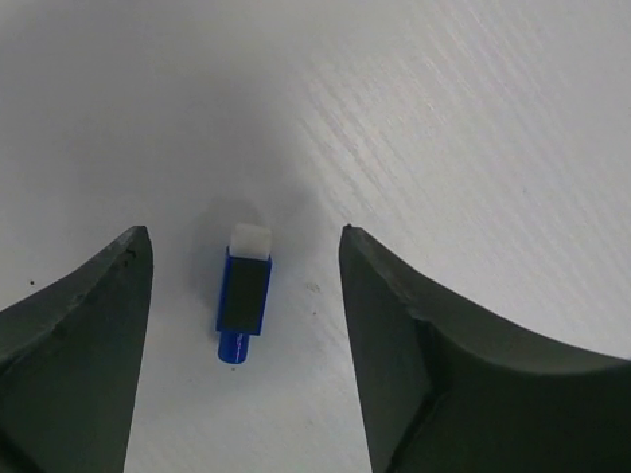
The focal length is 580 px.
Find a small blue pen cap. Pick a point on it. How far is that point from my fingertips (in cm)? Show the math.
Where the fingertips would meet: at (247, 236), depth ≈ 14.9 cm
Small blue pen cap: at (249, 249), depth ≈ 17.5 cm
Ahead = object depth − fingertip depth = 17.5 − 14.9 = 2.6 cm
Right of the fingertips ≈ 0.0 cm
Down from the fingertips ≈ 0.7 cm
Total distance = √(ahead² + right² + down²) = √(2.6² + 0.0² + 0.7²) = 2.7 cm
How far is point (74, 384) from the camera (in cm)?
8.1
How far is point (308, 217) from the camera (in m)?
0.184
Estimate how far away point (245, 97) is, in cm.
17.8
